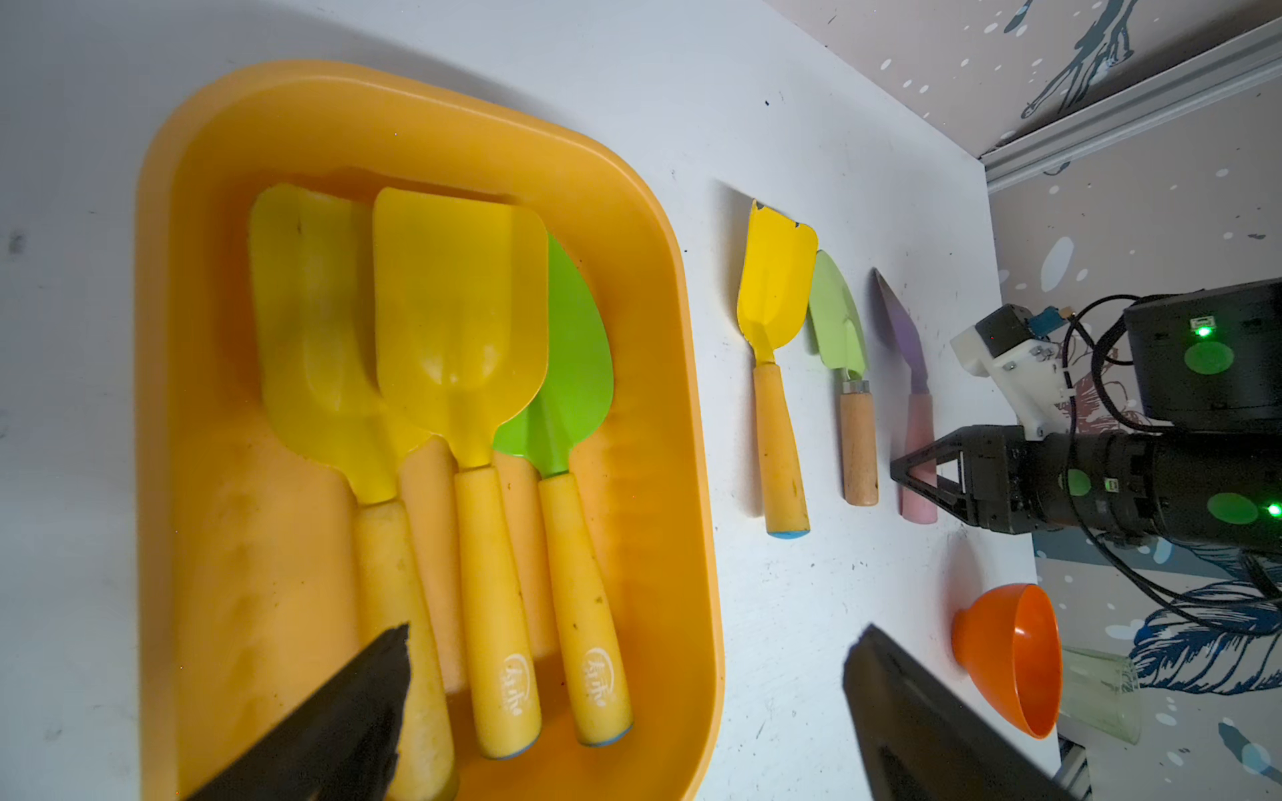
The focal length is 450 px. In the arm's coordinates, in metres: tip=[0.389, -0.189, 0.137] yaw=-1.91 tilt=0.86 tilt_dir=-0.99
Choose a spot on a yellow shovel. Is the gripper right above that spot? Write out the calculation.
Yellow shovel: at (461, 254)
Going straight down, the gripper lands at: (488, 569)
Error right in the image: about -0.021 m
Error up in the image: about 0.113 m
Image right, in the arm's axes = (cos(yaw), sin(yaw)) = (cos(-1.91), sin(-1.91)) = (-0.333, -0.943)
Image up, in the arm's axes = (-sin(yaw), cos(yaw)) = (0.943, -0.333)
Move = error right * image right + error up * image up = -0.021 * (-0.333, -0.943) + 0.113 * (0.943, -0.333) = (0.114, -0.018) m
Target = tip + move = (0.389, -0.189) + (0.114, -0.018) = (0.503, -0.207) m
Length of the move = sqrt(0.114^2 + (-0.018)^2) = 0.115 m
Lined up (within 0.02 m)? 0.115 >= 0.02, so no
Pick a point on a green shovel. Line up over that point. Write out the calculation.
Green shovel: at (563, 415)
Going straight down, the gripper lands at: (488, 569)
Error right in the image: about 0.034 m
Error up in the image: about 0.061 m
Image right, in the arm's axes = (cos(yaw), sin(yaw)) = (cos(-1.91), sin(-1.91)) = (-0.333, -0.943)
Image up, in the arm's axes = (-sin(yaw), cos(yaw)) = (0.943, -0.333)
Move = error right * image right + error up * image up = 0.034 * (-0.333, -0.943) + 0.061 * (0.943, -0.333) = (0.046, -0.052) m
Target = tip + move = (0.389, -0.189) + (0.046, -0.052) = (0.435, -0.241) m
Length of the move = sqrt(0.046^2 + (-0.052)^2) = 0.069 m
Already lined up (within 0.02 m)? 0.069 >= 0.02, so no
